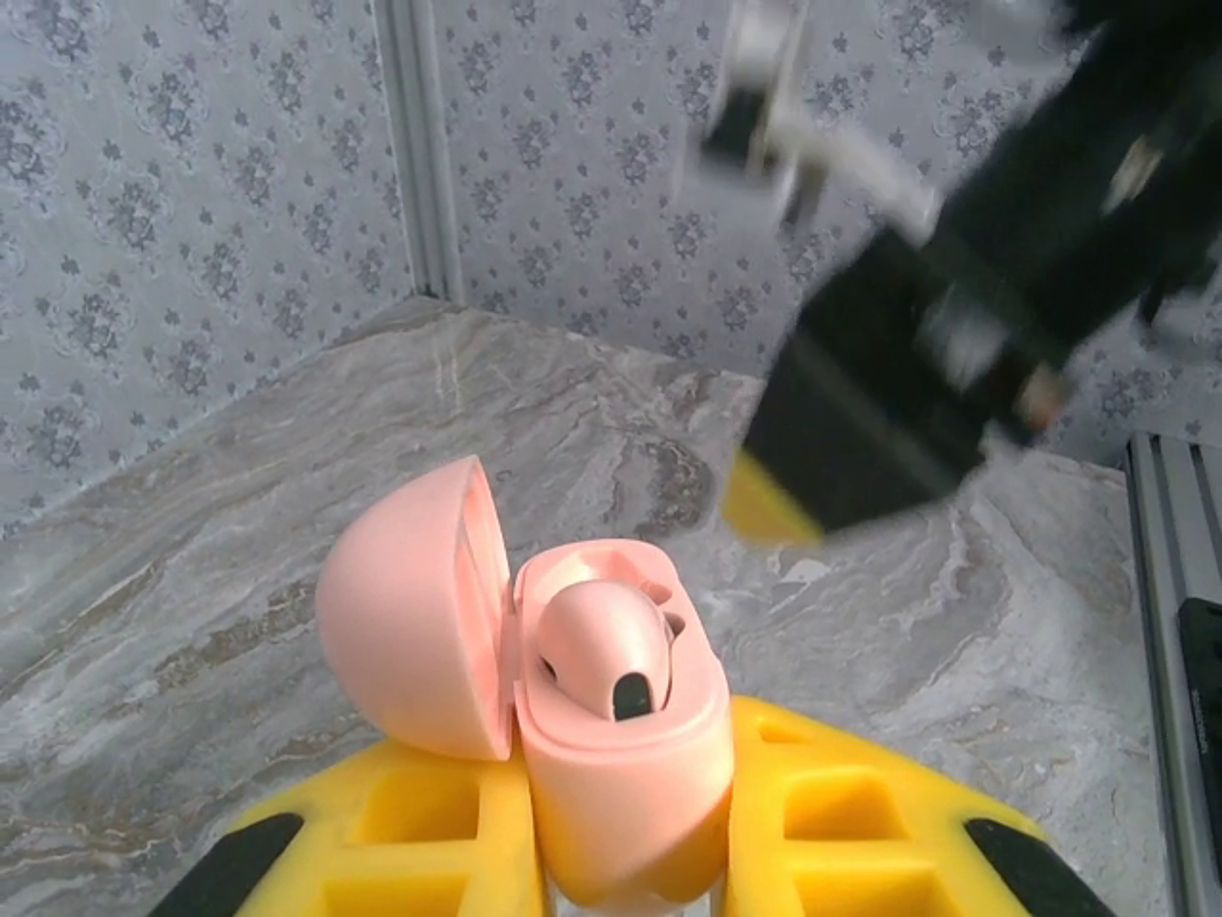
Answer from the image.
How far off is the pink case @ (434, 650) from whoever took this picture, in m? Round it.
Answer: 0.07 metres
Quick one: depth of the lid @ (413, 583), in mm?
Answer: 67 millimetres
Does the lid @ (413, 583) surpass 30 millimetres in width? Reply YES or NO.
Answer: NO
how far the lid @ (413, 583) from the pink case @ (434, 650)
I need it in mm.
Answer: 6 millimetres
